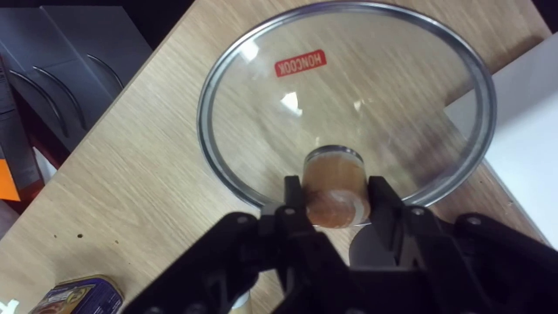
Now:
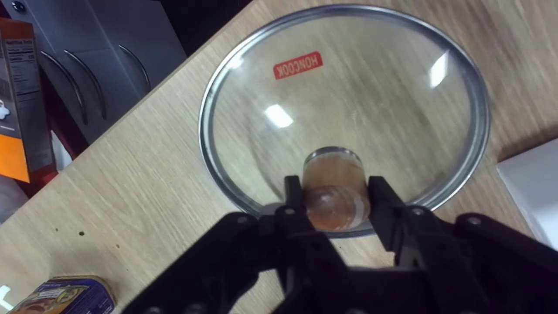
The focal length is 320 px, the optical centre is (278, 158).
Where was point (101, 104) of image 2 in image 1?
[79, 115]
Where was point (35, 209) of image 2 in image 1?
[31, 219]
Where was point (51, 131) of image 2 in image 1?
[33, 148]
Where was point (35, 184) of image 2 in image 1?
[26, 201]
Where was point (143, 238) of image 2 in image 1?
[139, 230]
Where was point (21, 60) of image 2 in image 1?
out of view
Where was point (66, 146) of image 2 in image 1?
[50, 159]
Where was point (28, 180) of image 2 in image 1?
[18, 199]
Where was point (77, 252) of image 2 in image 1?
[78, 254]
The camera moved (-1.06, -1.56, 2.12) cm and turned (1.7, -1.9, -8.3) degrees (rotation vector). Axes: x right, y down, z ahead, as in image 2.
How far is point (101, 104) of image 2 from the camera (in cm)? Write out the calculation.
Match in image 1: (79, 115)
Lens distortion: small
Without the rotation = (79, 115) rotated by (-1.7, 1.9, 8.3) degrees = (102, 99)
Shift in y = 99 - 104 = -5 px, too small to triangulate
Depth ≈ 66.8 cm
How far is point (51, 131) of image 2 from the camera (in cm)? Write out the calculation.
Match in image 1: (33, 148)
Lens distortion: small
Without the rotation = (33, 148) rotated by (-1.7, 1.9, 8.3) degrees = (53, 124)
Shift in y = 124 - 131 = -7 px, too small to triangulate
Depth ≈ 57.8 cm
